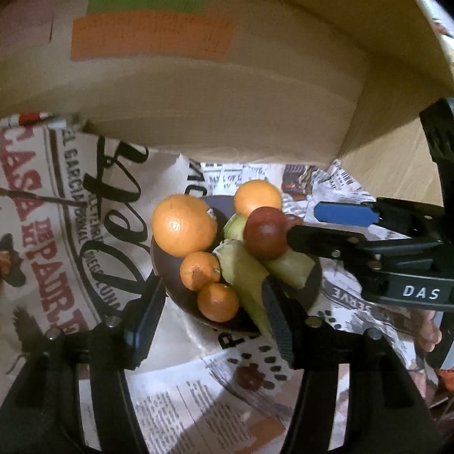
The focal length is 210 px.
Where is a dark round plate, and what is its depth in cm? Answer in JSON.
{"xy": [162, 258], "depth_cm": 20.5}
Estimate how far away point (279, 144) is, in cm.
36.2
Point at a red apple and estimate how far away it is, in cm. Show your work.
Location: (265, 232)
Edge pixels: (265, 206), (265, 260)
Size in the image = 260 - 206 = 54 px
Actual size ≈ 4.9 cm
Depth = focal length · actual size / size in the image = 210 · 4.9 / 54 = 19.1 cm
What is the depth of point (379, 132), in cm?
30.3
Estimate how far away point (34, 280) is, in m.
0.161
